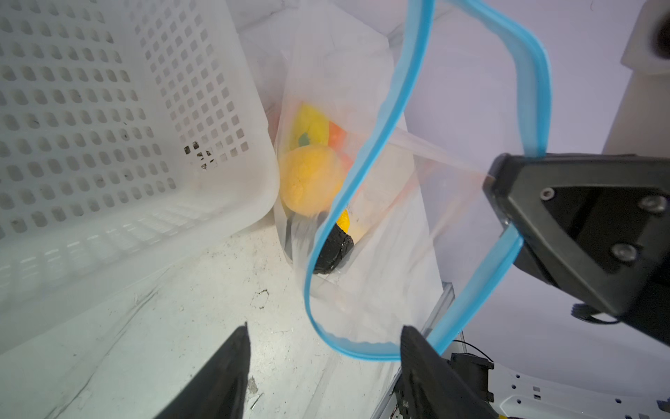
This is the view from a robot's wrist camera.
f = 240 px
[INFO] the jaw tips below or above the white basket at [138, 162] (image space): below
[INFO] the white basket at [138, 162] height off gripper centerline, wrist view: 2.7 cm up
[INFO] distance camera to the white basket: 21.0 cm
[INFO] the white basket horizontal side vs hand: left
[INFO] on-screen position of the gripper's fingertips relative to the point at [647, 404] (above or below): above
